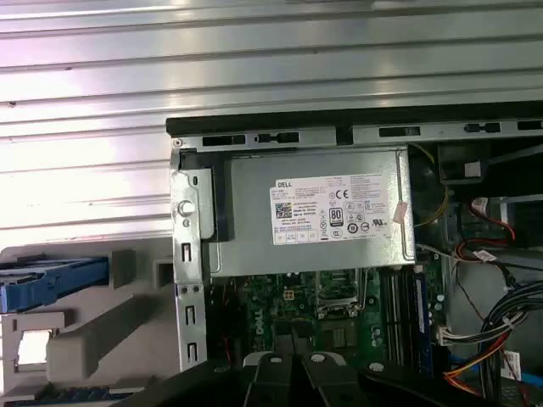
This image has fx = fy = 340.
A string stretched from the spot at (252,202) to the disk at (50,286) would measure 6 inches.
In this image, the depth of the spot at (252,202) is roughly 9 inches.
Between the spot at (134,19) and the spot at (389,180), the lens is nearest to the spot at (389,180).
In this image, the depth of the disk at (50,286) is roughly 9 inches.
